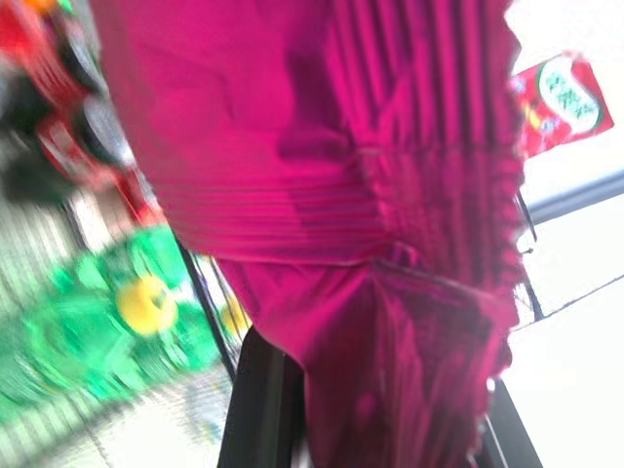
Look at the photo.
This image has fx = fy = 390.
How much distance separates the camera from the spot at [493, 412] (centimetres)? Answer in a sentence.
The depth of the spot at [493, 412] is 6.3 centimetres.

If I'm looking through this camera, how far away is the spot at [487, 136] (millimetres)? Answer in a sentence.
In camera coordinates, the spot at [487, 136] has a depth of 60 millimetres.

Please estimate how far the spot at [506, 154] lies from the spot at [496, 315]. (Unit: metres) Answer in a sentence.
The 3D distance between the spot at [506, 154] and the spot at [496, 315] comes to 0.026 metres.

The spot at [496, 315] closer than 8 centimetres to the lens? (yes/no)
Yes.

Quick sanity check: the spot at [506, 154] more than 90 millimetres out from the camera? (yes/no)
No.

